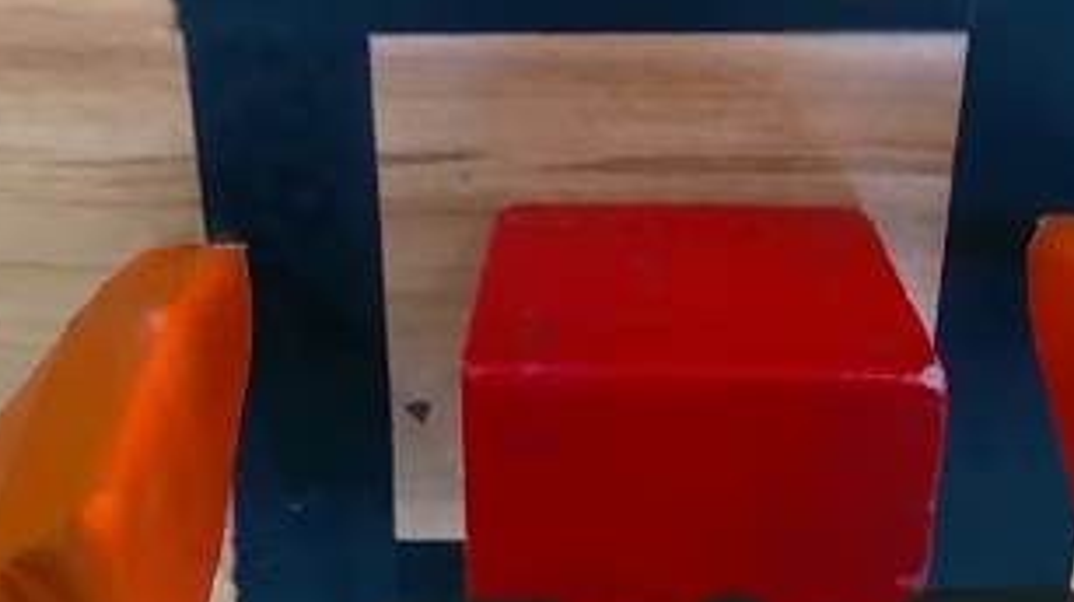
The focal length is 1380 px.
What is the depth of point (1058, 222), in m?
0.141
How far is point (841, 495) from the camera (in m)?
0.113
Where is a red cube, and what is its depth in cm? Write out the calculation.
Location: (704, 383)
Edge pixels: (463, 425), (942, 425)
Span in the image = 942 - 463 = 479 px
Physical span: about 3.9 cm
Distance from the camera = focal length * physical span / span in the image = 1380 * 3.9 / 479 = 11.2 cm
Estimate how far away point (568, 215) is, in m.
0.147
